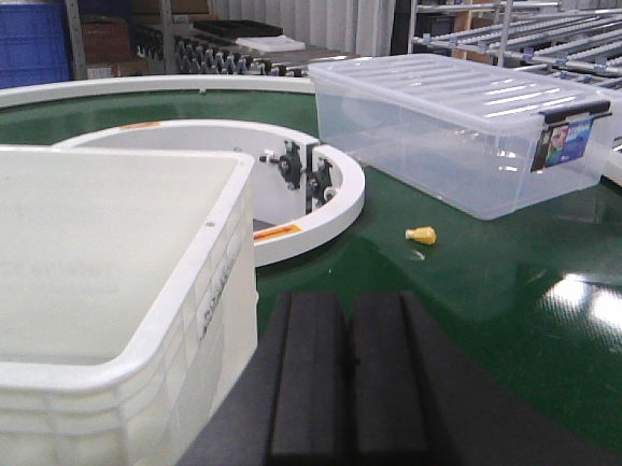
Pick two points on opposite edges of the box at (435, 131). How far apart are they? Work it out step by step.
Real span ≈ 59.6 cm
Edge pixels: (318, 107), (602, 166)
Apparent span = sqrt((602 - 318)^2 + (166 - 107)^2) = 290 px
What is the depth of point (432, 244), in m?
0.79
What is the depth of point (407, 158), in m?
0.99
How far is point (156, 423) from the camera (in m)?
0.26
